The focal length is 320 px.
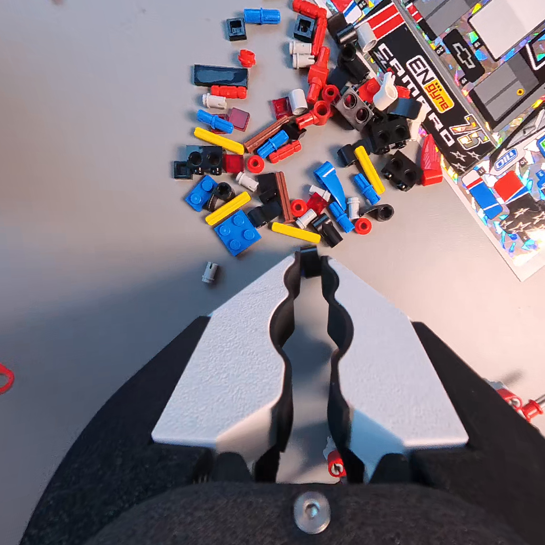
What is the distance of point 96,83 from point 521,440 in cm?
20.4

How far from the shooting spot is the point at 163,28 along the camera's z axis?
159 millimetres

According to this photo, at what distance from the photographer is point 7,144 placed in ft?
0.554

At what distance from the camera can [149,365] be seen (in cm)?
8.3

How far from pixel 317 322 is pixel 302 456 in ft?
0.233

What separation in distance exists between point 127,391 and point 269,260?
9.3 cm

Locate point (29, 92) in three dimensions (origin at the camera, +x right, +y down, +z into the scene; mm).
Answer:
(-107, -80, 167)

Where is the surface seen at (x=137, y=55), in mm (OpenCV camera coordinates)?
(-59, -97, 160)

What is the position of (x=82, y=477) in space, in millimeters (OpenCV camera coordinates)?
(-33, 37, 61)

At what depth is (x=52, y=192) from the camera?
0.168 metres

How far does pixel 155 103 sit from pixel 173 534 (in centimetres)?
16.6

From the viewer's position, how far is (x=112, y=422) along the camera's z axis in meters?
0.070

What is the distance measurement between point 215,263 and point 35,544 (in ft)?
0.373

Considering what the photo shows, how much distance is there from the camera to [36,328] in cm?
17.1

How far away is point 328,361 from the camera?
0.512 ft

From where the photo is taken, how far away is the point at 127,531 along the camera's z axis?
0.159ft

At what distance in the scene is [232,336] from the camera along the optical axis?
9.0 centimetres
